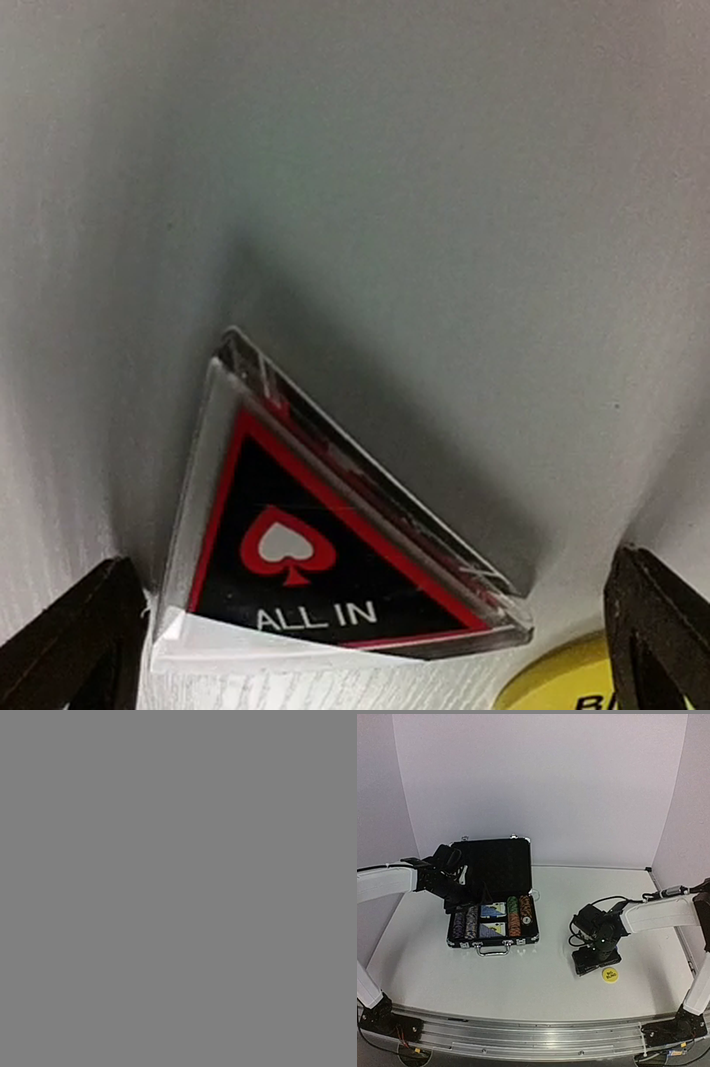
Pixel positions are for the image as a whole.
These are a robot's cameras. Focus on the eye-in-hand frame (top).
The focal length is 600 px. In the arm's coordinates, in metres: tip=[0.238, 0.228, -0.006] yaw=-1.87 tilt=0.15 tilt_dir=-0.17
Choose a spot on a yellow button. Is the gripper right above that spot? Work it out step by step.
Yellow button: at (563, 681)
Going straight down, the gripper lands at: (371, 598)
Error right in the image ~ 0.037 m
Error up in the image ~ -0.026 m
Image right, in the arm's axes = (cos(yaw), sin(yaw)) = (cos(-1.87), sin(-1.87)) = (-0.295, -0.956)
Image up, in the arm's axes = (-sin(yaw), cos(yaw)) = (0.956, -0.295)
Move = error right * image right + error up * image up = 0.037 * (-0.295, -0.956) + (-0.026) * (0.956, -0.295) = (-0.036, -0.028) m
Goal = tip + move = (0.238, 0.228) + (-0.036, -0.028) = (0.202, 0.200) m
Distance to move = sqrt((-0.036)**2 + (-0.028)**2) = 0.046 m
Lined up (within 0.02 m)? 0.046 >= 0.02, so no
